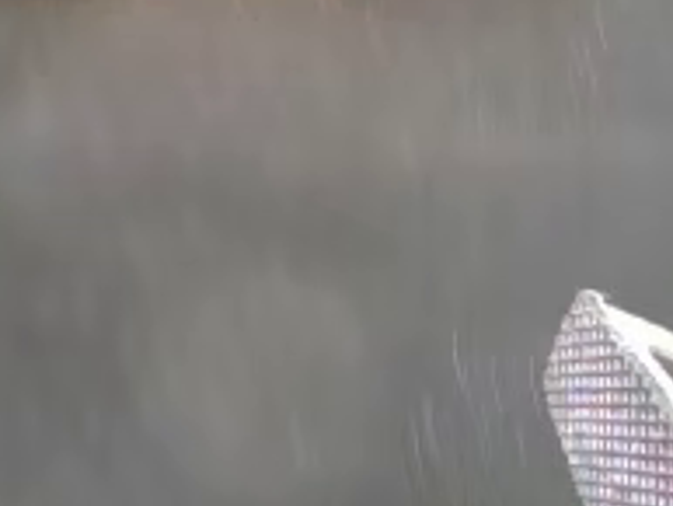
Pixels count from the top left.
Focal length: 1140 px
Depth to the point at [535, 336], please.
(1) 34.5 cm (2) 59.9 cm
1
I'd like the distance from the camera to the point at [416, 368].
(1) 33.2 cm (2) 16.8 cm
1
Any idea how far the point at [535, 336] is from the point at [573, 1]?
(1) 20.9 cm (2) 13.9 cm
2
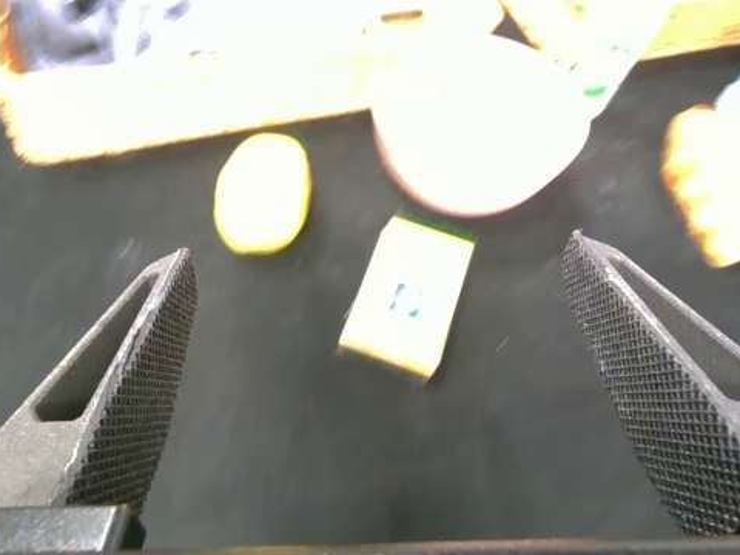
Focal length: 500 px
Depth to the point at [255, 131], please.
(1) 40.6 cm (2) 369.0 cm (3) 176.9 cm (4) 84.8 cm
1
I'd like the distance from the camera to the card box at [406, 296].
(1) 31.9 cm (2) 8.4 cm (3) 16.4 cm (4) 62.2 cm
1
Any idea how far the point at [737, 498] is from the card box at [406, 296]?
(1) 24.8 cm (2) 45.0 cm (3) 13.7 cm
1
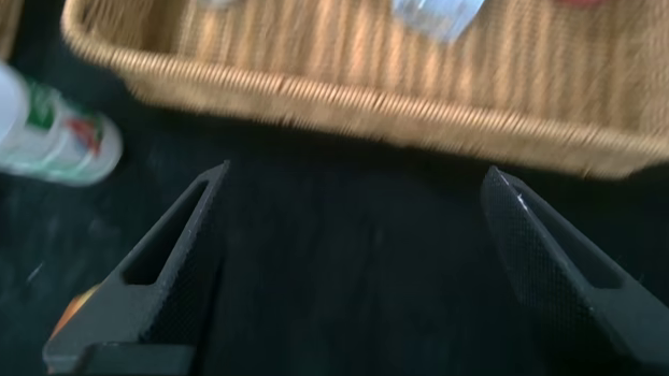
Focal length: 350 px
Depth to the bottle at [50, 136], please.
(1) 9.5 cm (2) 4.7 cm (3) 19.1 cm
3
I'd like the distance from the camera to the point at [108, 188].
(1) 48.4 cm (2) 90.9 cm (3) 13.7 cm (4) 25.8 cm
4
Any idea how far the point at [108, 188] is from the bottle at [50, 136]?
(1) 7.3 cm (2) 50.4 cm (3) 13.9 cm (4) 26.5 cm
1
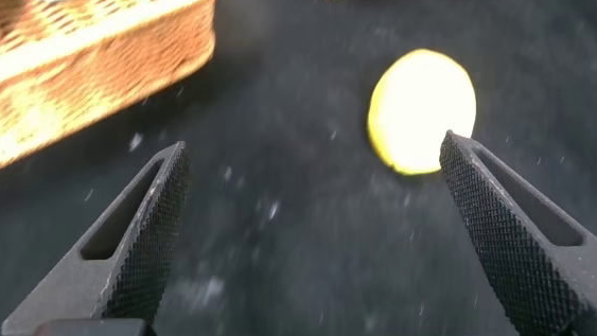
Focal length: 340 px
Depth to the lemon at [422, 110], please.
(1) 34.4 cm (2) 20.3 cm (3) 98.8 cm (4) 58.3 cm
2
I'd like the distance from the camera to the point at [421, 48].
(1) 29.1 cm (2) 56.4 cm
1
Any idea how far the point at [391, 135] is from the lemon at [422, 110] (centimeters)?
2.2 cm
